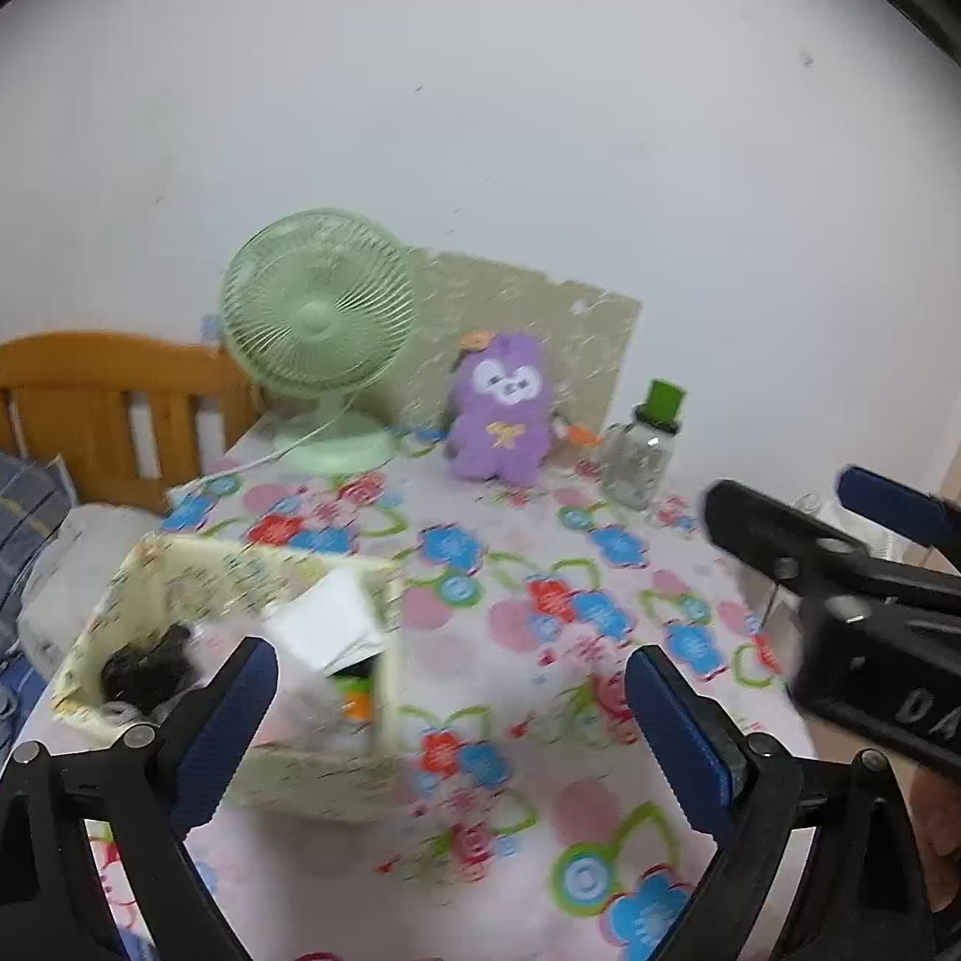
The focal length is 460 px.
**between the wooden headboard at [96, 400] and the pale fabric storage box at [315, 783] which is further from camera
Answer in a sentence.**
The wooden headboard lies farther out.

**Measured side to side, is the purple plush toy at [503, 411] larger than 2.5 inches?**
yes

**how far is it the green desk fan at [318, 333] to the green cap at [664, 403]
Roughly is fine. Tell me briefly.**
~18 inches

